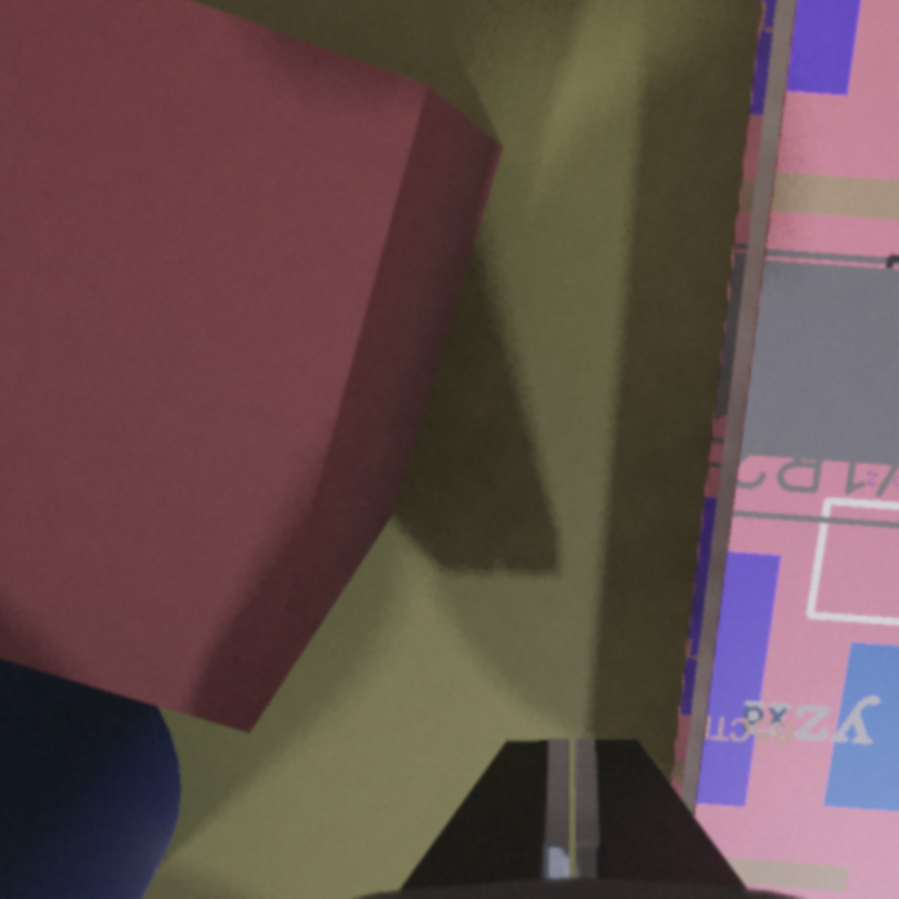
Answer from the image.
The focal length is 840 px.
Q1. Homework: given the wrist camera view, must the robot's hand move up or down to point directly at the block at <187, 333>?
A1. up

Q2. What translation, sideways and vertical only, points the jaws at point <637, 580>?
A2. right: 0.9 cm, up: 1.5 cm

Q3. how far should the hand go to the side and up or down to be in front of point <656, 71>
A3. right: 0.9 cm, up: 7.7 cm

Q4. Let me know the depth of the block at <187, 333>.
A4. 5.5 cm

Q5. how far point <267, 730> from gripper fingers
A5. 4.6 cm

